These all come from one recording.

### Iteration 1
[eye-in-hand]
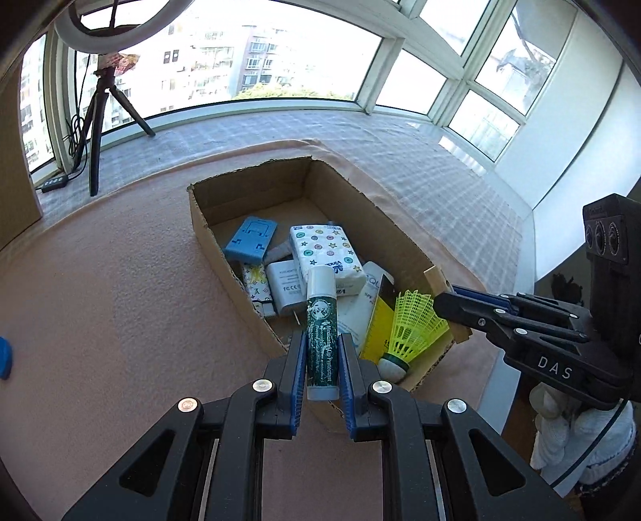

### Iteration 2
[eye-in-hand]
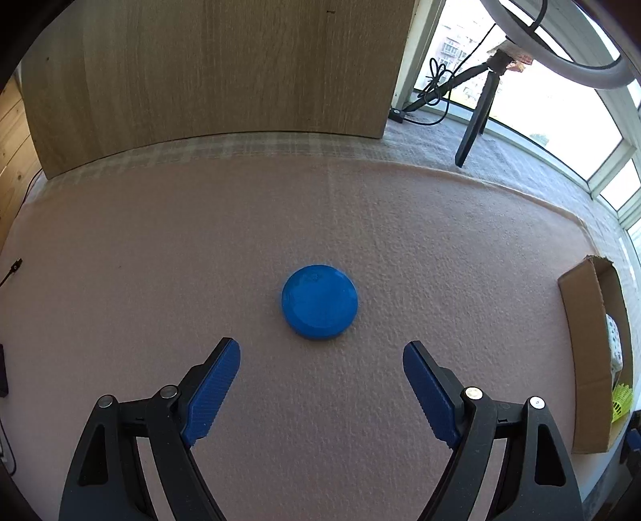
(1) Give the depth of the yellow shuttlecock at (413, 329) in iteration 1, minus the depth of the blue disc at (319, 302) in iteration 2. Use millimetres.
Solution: 41 millimetres
